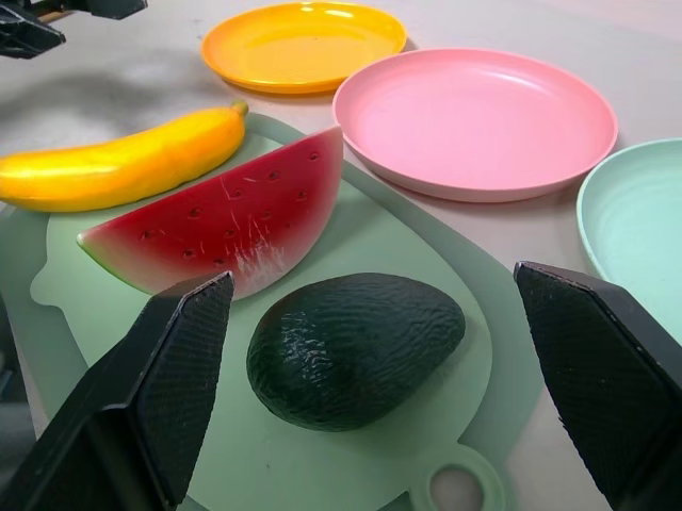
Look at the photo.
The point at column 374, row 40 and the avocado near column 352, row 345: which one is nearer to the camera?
Pretty sure it's the avocado near column 352, row 345.
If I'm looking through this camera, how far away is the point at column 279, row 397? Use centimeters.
Around 13.5 centimeters.
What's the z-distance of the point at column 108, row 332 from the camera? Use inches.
The depth is 7.6 inches.
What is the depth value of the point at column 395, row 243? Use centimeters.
About 21.8 centimeters.
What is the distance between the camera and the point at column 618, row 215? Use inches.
Looks like 8.7 inches.
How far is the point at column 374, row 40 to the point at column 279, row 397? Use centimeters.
Roughly 37.0 centimeters.
